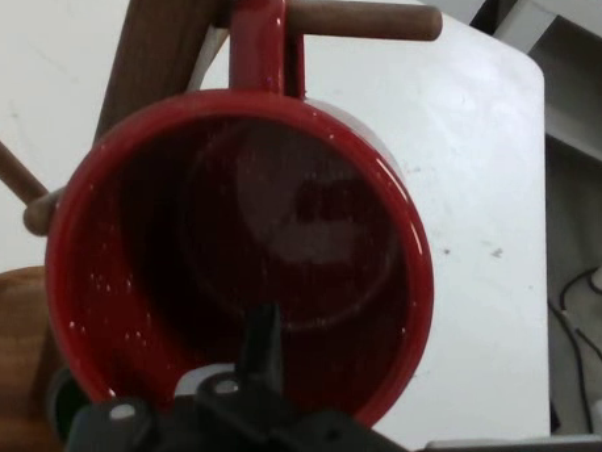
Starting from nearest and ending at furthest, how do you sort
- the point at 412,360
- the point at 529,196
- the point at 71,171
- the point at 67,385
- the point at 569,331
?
1. the point at 412,360
2. the point at 67,385
3. the point at 71,171
4. the point at 529,196
5. the point at 569,331

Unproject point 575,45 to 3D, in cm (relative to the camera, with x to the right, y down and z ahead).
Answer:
(57.0, -37.7, 164.9)

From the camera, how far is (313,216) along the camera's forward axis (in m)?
0.24

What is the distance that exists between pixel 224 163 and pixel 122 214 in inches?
1.39

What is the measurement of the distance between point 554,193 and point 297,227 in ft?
5.11

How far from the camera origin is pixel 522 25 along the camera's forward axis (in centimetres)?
129.2

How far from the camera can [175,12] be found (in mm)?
218

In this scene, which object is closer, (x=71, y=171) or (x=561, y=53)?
(x=71, y=171)

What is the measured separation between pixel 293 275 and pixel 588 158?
1.72m

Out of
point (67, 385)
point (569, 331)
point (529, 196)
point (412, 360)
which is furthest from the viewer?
point (569, 331)

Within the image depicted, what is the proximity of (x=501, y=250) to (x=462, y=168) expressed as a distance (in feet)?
0.28

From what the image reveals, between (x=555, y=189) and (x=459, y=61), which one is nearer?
(x=459, y=61)

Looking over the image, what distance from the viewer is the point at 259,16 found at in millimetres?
208

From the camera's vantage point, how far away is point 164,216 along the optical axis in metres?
0.24

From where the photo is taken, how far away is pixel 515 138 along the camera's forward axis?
2.423 ft

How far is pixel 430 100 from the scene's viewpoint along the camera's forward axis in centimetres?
72.2

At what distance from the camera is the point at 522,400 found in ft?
1.83

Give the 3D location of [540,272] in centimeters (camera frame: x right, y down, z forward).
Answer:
(19.5, 3.8, 64.2)

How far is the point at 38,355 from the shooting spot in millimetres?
420

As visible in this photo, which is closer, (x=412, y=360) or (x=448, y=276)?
(x=412, y=360)

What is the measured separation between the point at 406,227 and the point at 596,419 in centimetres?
130.0

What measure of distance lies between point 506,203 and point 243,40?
0.51 m

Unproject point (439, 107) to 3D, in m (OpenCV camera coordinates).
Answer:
(0.126, -0.109, 0.720)
